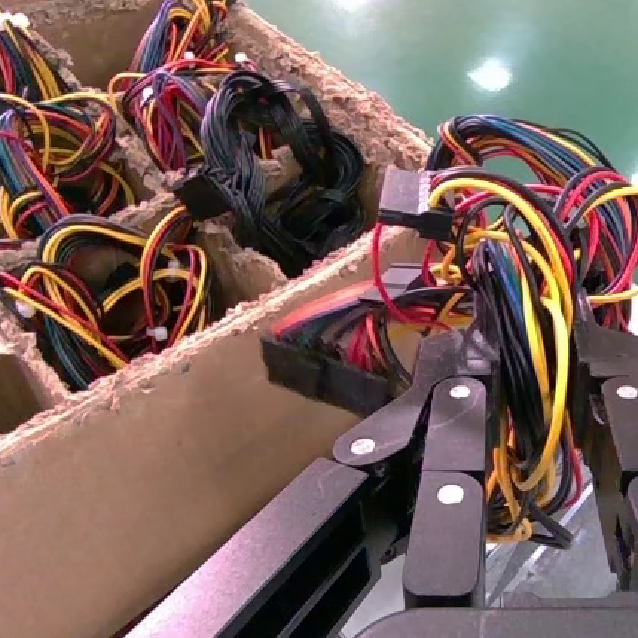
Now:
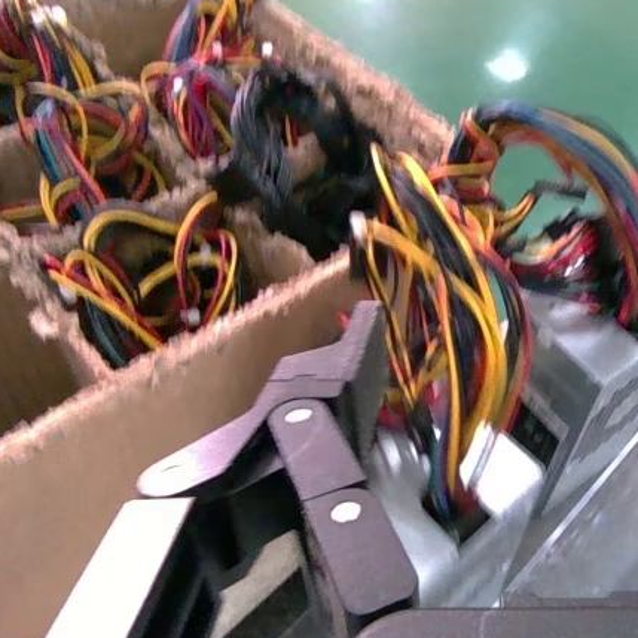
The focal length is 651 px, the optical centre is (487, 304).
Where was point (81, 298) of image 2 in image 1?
[39, 315]
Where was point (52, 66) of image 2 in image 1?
[14, 73]
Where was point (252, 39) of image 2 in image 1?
[225, 47]
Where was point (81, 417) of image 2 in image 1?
[34, 442]
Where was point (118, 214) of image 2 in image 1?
[80, 228]
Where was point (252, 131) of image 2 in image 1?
[223, 142]
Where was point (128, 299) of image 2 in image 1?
[91, 317]
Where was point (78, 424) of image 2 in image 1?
[30, 451]
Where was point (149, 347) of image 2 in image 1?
[112, 367]
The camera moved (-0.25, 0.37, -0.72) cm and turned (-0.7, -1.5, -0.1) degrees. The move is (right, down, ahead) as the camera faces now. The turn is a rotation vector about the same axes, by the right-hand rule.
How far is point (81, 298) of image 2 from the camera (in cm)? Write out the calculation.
Same point in image 1: (39, 315)
Lens distortion: small
Without the rotation = (39, 315) rotated by (0.7, 1.5, 0.1) degrees = (64, 306)
Disparity in x = 64 - 81 = -17 px
Pixels from centre = 64 - 487 = -423 px
Depth = (focal length * move right - pixels from centre * move ahead) / disparity = (651 * (-0.25) - (-423) * (-0.72)) / (-17) = (-162.75 - 304.56) / (-17) = -467.31 / (-17) = 27.5 cm
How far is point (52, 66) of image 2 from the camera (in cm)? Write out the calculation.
Same point in image 1: (14, 73)
Lens distortion: too large to triangulate
Depth by eye ~ 31.8 cm
